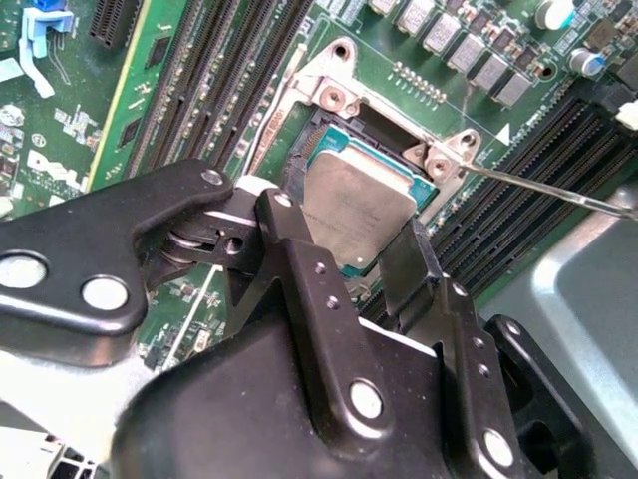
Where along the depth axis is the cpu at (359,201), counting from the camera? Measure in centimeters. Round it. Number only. 15
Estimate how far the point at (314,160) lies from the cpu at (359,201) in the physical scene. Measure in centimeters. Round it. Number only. 2
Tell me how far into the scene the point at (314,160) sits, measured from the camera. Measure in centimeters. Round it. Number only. 14
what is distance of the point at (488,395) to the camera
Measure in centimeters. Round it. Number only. 8
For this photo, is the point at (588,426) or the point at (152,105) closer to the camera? point at (588,426)
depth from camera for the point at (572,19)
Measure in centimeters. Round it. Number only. 12
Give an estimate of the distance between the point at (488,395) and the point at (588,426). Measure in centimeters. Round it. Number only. 3
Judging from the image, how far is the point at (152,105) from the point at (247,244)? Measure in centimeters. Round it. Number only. 7
